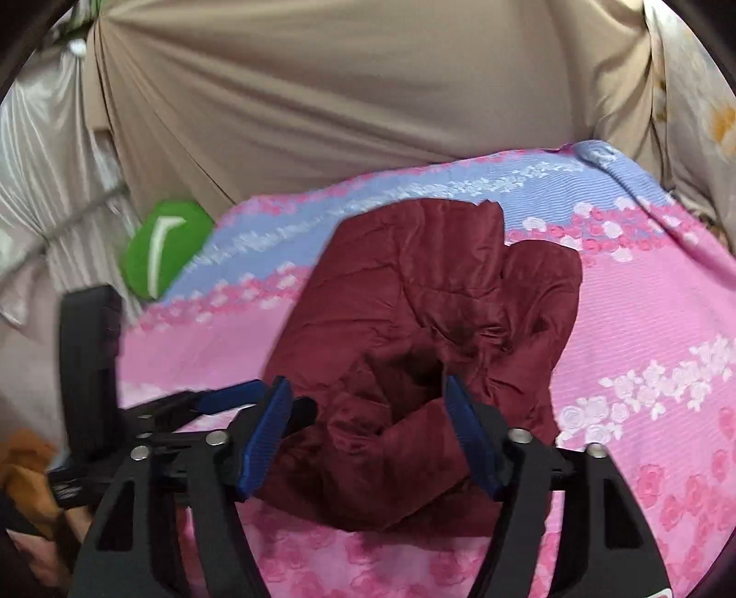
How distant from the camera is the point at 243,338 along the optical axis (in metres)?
0.442

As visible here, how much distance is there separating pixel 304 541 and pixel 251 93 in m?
0.818

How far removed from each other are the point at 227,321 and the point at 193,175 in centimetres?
57.0

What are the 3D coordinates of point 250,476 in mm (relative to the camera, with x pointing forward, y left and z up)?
(62, 32, -45)

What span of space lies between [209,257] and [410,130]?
0.644m

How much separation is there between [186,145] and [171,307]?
0.497 m

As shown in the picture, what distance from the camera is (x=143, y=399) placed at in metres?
0.400

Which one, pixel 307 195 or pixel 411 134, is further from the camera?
pixel 307 195

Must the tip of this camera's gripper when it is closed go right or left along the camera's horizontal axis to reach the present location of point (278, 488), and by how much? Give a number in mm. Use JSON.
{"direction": "left", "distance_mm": 60}

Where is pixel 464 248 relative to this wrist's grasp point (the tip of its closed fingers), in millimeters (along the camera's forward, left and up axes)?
(99, -81, 89)

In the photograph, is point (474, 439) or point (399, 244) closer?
point (474, 439)

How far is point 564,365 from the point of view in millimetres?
229

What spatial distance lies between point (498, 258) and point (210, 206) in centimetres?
90.5

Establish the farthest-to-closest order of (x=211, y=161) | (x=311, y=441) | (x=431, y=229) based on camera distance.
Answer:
1. (x=211, y=161)
2. (x=431, y=229)
3. (x=311, y=441)

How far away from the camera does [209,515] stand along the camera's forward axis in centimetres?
4.2

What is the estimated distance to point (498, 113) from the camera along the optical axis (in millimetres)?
464

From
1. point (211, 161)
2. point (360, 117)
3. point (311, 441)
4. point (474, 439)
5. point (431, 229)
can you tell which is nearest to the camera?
point (474, 439)

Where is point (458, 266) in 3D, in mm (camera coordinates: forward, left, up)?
(225, -74, 36)

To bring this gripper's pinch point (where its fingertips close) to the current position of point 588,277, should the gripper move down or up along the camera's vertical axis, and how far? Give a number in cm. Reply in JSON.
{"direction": "up", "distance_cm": 7.9}

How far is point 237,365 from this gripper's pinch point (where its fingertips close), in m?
0.339

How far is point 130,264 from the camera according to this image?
711 mm

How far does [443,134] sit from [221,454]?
0.675 metres

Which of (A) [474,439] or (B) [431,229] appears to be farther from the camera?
(B) [431,229]

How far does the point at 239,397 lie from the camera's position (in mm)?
188

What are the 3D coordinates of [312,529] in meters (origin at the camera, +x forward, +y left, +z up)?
(0.188, 0.049, -0.192)

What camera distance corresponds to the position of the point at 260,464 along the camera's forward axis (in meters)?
0.071

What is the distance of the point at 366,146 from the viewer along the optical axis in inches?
23.33
